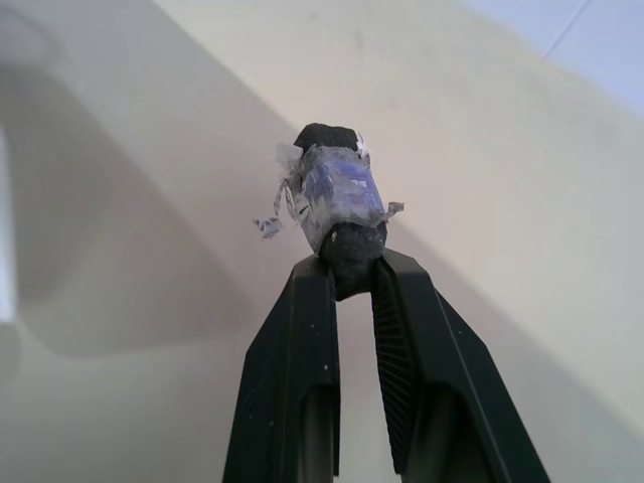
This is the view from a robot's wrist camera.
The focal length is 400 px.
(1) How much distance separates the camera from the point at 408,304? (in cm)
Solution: About 7.1 centimetres from the camera.
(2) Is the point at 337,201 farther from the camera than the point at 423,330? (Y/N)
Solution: Y.
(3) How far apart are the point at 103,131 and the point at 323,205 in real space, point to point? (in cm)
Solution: Best guess: 18.5 centimetres.
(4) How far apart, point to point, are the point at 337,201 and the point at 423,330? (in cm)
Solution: It comes to 3.5 centimetres.
